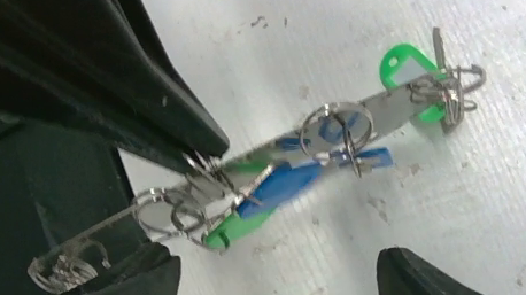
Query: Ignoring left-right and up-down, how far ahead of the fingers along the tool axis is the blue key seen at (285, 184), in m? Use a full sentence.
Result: The along-axis distance from the fingertips to the blue key seen at (285, 184) works out to 0.02 meters.
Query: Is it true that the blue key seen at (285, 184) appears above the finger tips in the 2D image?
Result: Yes.
